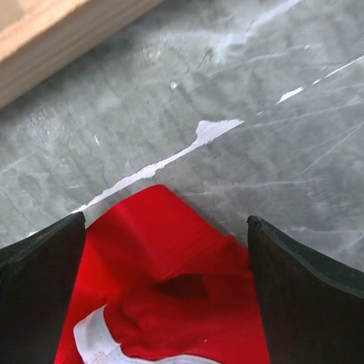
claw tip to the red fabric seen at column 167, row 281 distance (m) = 0.027
